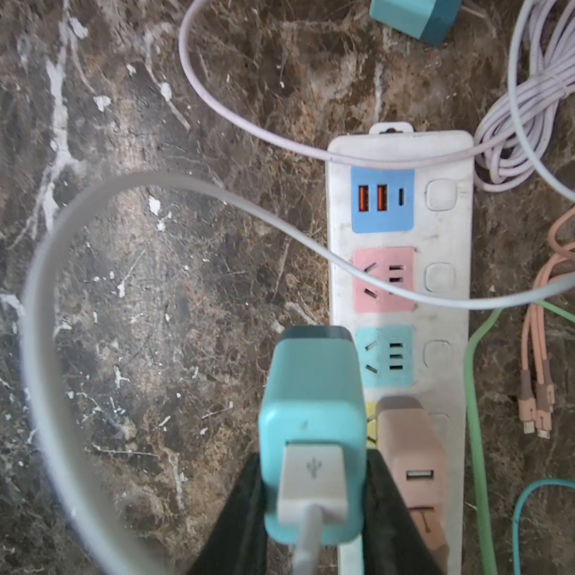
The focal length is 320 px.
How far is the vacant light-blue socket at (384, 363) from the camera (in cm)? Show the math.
Physical size ≈ 3.4 cm
Edge pixels: (383, 327), (386, 387)
Size in pixels = √((386 - 383)² + (387 - 327)²) = 60 px
Distance = focal length · physical size / size in pixels = 320 · 3.4 / 60 = 18.1 cm
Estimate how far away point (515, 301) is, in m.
0.185
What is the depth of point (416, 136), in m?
0.169
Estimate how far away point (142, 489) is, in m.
0.232
